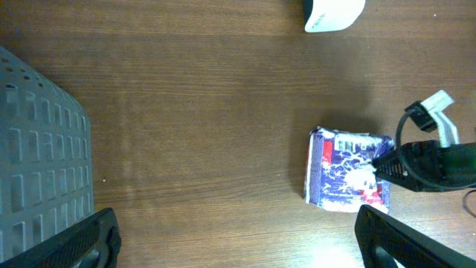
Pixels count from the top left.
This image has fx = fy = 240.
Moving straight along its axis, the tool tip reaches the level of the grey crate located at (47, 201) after 106 millimetres.
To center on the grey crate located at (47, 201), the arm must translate left.
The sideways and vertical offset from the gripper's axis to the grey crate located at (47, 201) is 183 millimetres to the left and 86 millimetres down.
